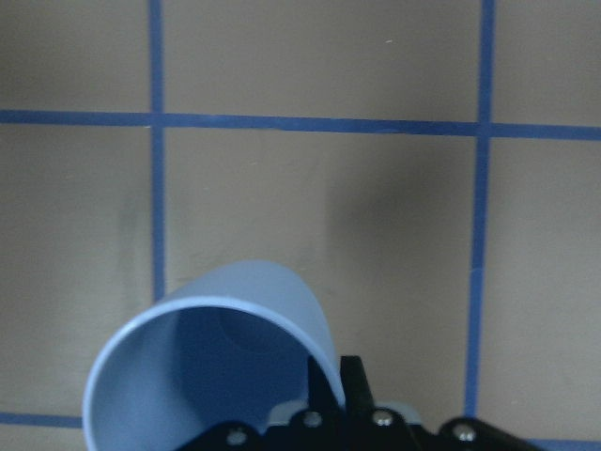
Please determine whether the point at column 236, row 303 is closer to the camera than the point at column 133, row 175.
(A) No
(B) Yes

B

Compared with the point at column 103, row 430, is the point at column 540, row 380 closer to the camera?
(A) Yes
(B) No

B

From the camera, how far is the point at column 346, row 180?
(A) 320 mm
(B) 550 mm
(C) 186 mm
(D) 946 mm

A

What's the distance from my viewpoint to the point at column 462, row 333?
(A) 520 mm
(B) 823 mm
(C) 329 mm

C

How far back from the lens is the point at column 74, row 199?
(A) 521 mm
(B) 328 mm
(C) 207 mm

B

